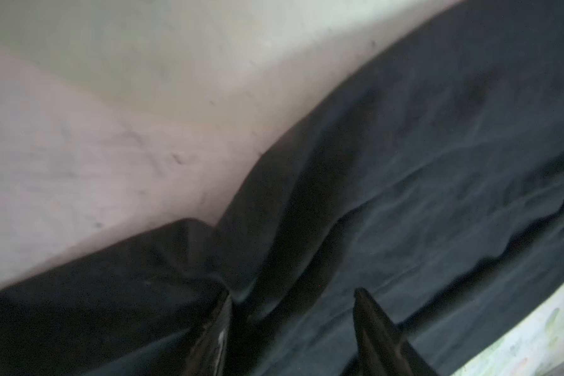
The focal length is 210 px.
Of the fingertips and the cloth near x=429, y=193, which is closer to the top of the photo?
the cloth near x=429, y=193
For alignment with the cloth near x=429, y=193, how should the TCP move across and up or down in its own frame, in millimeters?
70 millimeters to the right, 35 millimeters up
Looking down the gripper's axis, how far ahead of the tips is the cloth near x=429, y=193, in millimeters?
about 32 millimeters
